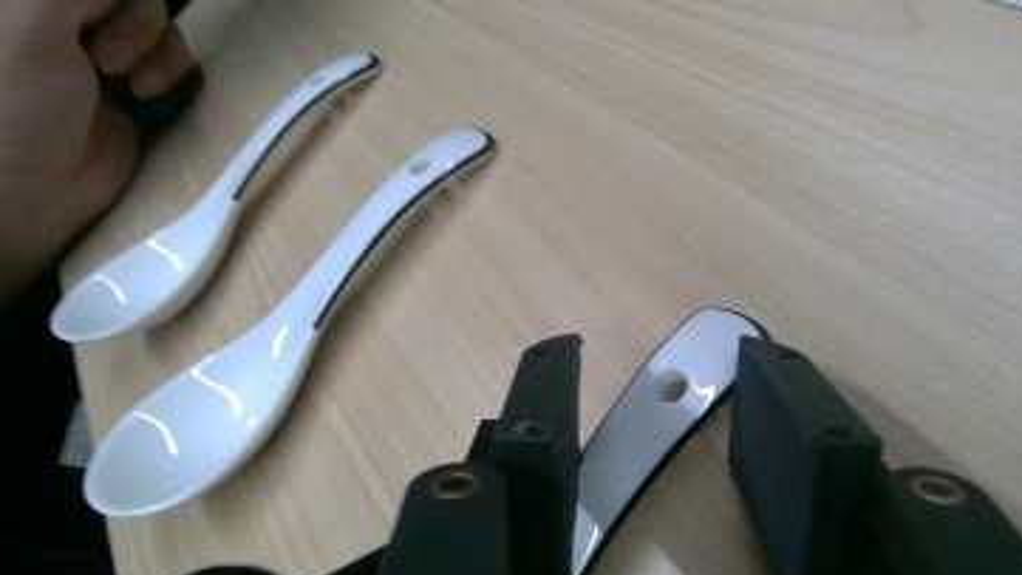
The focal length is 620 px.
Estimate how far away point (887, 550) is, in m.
0.061
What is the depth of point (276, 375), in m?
0.157
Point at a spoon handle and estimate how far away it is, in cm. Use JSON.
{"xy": [465, 145], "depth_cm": 16.7}
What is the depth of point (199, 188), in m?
0.240
